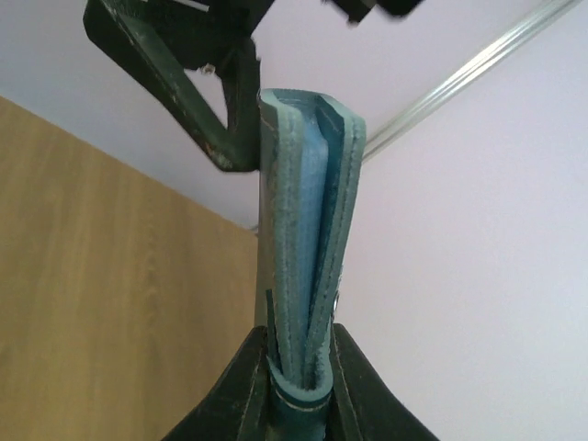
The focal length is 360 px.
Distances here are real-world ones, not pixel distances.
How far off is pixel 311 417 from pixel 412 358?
0.53m

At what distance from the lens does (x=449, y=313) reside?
53.2 cm

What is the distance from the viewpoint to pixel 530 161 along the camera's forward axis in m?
0.55

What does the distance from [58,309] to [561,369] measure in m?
0.57

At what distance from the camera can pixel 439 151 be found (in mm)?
656

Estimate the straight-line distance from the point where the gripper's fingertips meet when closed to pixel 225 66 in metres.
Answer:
0.12

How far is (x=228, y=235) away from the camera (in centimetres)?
70.6

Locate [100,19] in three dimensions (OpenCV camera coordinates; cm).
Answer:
(-6.7, -6.9, 12.2)

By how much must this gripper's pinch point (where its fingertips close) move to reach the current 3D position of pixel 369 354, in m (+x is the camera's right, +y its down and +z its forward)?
(0.121, 0.182, 0.488)

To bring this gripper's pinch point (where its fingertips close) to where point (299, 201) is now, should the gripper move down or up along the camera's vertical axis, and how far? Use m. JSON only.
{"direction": "up", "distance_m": 0.037}

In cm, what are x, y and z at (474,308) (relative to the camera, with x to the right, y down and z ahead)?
(25.8, 12.4, 51.4)

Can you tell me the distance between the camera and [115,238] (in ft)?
1.54

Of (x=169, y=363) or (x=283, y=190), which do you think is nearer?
(x=283, y=190)

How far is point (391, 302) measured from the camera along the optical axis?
1.953ft

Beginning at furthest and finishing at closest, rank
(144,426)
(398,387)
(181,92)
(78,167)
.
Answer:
(398,387) > (78,167) > (144,426) > (181,92)

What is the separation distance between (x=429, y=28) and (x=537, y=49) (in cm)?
19.5

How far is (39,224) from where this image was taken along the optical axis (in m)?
0.39

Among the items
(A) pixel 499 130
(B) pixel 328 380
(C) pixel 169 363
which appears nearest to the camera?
(B) pixel 328 380

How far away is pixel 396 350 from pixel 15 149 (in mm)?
587

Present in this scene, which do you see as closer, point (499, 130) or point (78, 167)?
point (78, 167)

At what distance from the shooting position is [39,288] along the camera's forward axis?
13.82 inches

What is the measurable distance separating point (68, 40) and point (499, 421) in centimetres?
74.6

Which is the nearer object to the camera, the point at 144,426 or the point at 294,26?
the point at 144,426

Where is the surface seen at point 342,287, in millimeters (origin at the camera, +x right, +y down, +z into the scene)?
(87, 121, 666)

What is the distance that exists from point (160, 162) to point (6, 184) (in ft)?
0.89

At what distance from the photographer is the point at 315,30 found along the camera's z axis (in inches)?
21.97

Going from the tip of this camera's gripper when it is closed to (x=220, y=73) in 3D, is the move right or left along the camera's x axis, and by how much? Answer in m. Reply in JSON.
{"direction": "left", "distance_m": 0.034}
